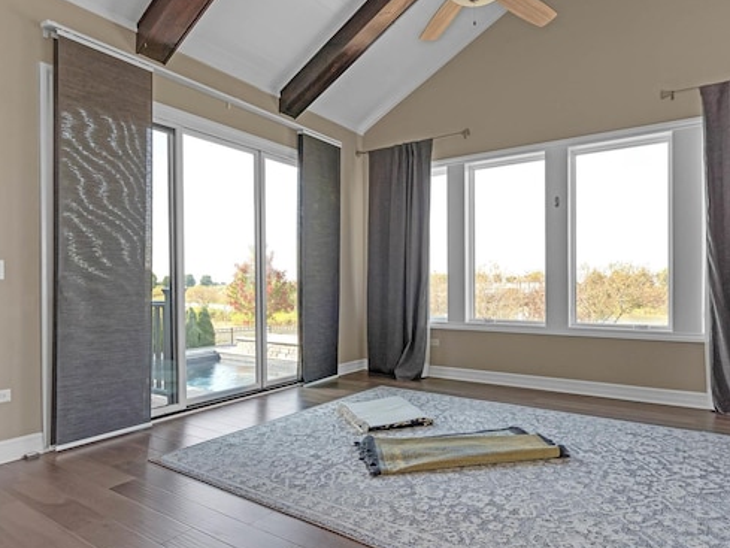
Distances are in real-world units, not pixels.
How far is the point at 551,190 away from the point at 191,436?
3729 mm

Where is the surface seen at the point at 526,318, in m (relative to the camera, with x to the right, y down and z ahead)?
(1.63, 0.45, 4.75)

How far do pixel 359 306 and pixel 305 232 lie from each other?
4.14 feet

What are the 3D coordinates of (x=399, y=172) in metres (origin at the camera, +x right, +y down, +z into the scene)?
(0.40, -1.13, 5.46)

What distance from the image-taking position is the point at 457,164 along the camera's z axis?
518 centimetres

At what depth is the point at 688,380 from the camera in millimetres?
3825

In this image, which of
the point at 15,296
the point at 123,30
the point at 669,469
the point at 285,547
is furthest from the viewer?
the point at 123,30

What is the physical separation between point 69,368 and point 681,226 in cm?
465

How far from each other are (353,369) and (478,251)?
2.00m

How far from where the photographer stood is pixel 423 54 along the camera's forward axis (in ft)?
16.9

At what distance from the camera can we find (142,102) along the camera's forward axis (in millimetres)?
3644

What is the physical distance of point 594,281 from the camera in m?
4.36

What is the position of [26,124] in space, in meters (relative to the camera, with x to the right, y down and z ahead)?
(-2.04, -0.90, 3.15)

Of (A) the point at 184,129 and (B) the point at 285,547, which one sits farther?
(A) the point at 184,129

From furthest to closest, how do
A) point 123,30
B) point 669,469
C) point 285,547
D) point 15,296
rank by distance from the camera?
point 123,30 > point 15,296 > point 669,469 > point 285,547

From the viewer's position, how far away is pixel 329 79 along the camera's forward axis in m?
4.69

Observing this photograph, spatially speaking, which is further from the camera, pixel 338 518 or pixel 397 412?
pixel 397 412

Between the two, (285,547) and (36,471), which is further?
(36,471)

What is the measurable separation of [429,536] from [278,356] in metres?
3.16

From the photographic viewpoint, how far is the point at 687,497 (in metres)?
2.17

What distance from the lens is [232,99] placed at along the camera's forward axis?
438cm

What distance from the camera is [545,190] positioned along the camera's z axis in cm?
463

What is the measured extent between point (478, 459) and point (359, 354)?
10.7ft
